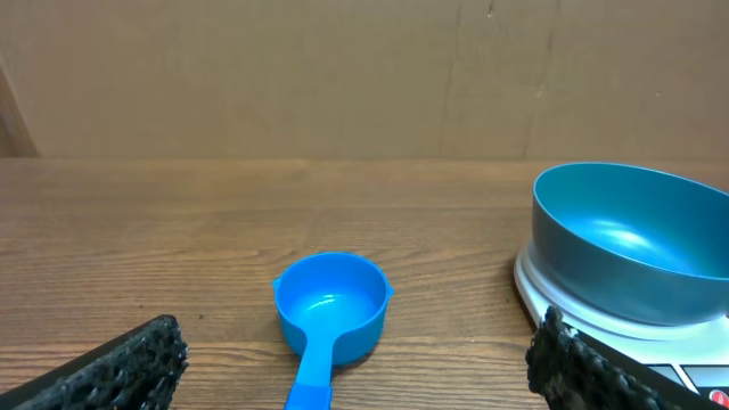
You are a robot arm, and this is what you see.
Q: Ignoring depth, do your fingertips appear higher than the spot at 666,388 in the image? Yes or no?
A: Yes.
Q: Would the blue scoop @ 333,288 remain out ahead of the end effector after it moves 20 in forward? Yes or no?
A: no
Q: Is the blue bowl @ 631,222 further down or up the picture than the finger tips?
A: The blue bowl @ 631,222 is further up in the picture.
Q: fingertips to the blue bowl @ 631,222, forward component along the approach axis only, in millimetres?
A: Around 244 mm to go.
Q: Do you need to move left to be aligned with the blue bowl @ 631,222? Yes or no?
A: no
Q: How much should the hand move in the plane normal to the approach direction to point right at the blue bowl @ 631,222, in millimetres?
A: The alignment correction needed for the blue bowl @ 631,222 in the end effector's frame is 259 mm to the right and 100 mm down.
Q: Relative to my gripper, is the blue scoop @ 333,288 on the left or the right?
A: From what I can see, left.
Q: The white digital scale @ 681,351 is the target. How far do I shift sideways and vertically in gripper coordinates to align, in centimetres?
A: To center the white digital scale @ 681,351 on the tool axis, the gripper moves 23.3 cm to the right and 14.2 cm down.
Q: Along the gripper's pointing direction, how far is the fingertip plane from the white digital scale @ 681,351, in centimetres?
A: That'd be 12.5 cm.
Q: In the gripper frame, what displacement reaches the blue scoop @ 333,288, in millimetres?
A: Measured from the fingertips in gripper coordinates, the blue scoop @ 333,288 lies 29 mm to the left, 137 mm down and 190 mm forward.
